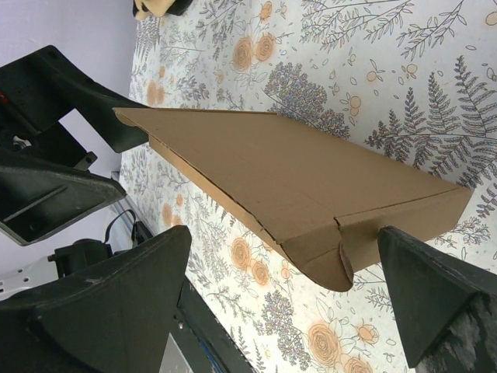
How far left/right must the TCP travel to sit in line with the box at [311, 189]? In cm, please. 1.3 cm right.
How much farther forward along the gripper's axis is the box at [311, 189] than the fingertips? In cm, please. 2.1 cm.
